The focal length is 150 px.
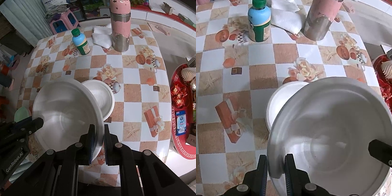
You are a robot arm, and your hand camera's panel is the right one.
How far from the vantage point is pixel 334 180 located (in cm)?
13.9

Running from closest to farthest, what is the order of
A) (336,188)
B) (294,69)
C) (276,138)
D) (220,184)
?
(276,138), (336,188), (220,184), (294,69)

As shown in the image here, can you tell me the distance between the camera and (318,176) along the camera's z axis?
0.139 metres

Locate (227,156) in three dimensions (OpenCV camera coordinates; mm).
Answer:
(-136, 117, 261)

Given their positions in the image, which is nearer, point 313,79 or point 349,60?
point 313,79

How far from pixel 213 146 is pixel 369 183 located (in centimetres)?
28.8

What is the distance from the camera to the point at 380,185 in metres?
0.115

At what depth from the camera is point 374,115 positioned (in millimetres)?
134

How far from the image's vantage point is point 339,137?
151 mm

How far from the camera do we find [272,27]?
39.5 cm

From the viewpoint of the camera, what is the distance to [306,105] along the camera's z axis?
0.411 feet

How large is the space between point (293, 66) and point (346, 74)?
147mm

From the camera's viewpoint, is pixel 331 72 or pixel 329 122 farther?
pixel 331 72

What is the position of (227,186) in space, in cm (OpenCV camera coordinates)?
(-13.5, 17.9, 23.9)

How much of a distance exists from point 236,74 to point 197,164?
0.224m

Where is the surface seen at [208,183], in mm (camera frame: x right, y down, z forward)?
(-177, 174, 231)

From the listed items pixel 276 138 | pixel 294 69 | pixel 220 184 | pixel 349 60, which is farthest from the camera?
pixel 349 60

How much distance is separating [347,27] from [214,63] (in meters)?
0.441

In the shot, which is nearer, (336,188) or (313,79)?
(336,188)

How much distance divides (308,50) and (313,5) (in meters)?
0.126

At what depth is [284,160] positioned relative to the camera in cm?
11.3

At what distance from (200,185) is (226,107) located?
18.4 centimetres

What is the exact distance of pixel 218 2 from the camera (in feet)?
1.315
